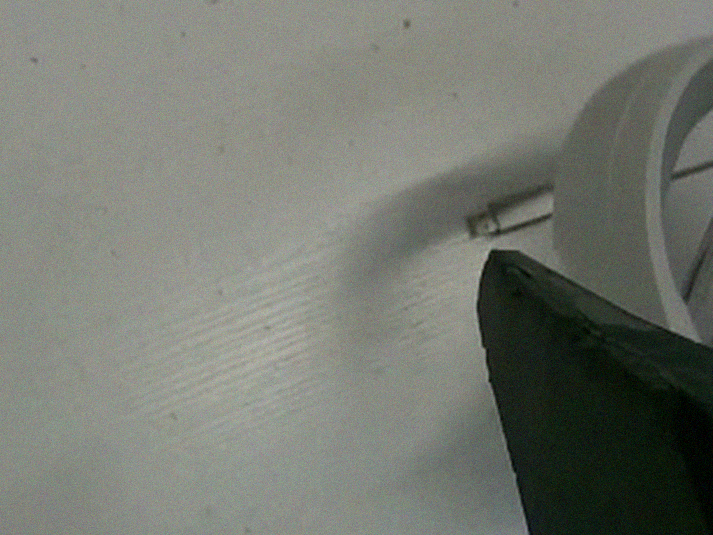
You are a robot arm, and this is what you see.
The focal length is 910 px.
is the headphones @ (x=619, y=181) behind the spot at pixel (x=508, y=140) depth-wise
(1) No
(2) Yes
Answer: 1
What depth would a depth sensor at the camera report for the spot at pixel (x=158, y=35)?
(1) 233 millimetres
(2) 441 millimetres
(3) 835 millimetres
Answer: 2
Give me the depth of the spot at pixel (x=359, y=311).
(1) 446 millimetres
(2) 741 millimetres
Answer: 1
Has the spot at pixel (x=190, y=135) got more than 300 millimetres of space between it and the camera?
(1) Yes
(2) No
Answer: 1
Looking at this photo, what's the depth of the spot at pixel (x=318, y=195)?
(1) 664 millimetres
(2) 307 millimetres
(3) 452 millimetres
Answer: 3
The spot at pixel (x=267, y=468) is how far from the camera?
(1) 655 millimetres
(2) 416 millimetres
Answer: 2
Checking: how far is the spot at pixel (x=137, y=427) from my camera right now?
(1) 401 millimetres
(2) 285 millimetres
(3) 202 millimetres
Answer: 1
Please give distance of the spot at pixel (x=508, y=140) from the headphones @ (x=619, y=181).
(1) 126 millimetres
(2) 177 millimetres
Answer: 2
